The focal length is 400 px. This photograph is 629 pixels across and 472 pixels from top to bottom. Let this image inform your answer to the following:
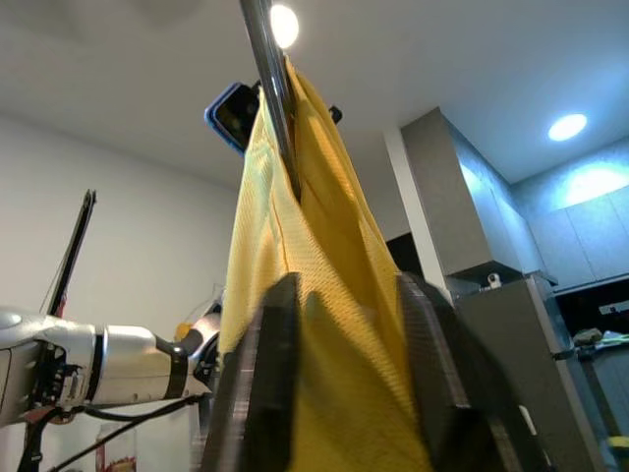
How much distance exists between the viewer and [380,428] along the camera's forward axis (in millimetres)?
81

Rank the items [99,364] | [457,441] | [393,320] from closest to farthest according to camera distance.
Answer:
[457,441] < [393,320] < [99,364]

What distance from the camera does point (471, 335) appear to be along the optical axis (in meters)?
0.082

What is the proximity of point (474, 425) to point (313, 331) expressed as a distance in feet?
0.132

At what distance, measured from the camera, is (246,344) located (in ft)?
0.257

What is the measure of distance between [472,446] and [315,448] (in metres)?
0.033

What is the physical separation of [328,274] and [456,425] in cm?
4.6

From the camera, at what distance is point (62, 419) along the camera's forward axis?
1.071 ft

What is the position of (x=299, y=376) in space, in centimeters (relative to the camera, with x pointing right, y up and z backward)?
(-0.3, -3.1, -8.6)

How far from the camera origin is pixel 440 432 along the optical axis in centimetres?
6.9

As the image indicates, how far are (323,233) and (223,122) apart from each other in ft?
0.724

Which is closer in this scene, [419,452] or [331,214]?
[419,452]

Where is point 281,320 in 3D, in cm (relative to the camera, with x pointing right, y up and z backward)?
(-0.6, -1.8, -8.4)

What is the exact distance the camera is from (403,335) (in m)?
0.090

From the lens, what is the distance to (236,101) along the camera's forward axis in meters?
0.303

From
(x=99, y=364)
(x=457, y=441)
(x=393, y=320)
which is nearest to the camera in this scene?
(x=457, y=441)

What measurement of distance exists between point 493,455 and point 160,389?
0.361 meters

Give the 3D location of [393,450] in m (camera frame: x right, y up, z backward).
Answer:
(0.016, -0.044, -0.079)

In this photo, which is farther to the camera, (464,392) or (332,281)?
(332,281)

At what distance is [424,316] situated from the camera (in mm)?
83

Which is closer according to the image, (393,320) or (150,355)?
(393,320)

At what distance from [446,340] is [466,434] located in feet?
0.053

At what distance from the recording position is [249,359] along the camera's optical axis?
7.5cm
